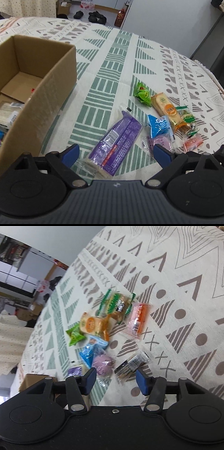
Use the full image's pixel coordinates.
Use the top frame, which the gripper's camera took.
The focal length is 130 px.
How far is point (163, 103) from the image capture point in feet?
0.824

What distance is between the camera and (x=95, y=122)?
21.2 centimetres

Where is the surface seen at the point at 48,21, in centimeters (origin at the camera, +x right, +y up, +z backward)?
(-28.1, 39.2, -40.1)

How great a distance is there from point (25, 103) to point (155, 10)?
4.744 ft

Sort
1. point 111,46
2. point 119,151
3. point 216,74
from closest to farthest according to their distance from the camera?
point 119,151 → point 111,46 → point 216,74

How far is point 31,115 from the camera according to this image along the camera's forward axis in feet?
0.353

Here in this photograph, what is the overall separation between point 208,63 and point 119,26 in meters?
1.199

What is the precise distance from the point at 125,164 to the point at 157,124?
86 mm

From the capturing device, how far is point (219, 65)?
418 mm

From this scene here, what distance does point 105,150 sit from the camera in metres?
0.159

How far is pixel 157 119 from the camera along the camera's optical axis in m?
0.214

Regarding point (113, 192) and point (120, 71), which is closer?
point (113, 192)

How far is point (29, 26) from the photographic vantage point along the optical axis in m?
0.360

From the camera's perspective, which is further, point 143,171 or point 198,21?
point 198,21

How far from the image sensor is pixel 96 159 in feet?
0.483

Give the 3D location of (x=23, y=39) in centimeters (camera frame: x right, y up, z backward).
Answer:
(-15.6, 12.8, -15.9)

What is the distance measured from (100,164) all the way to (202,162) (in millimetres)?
113
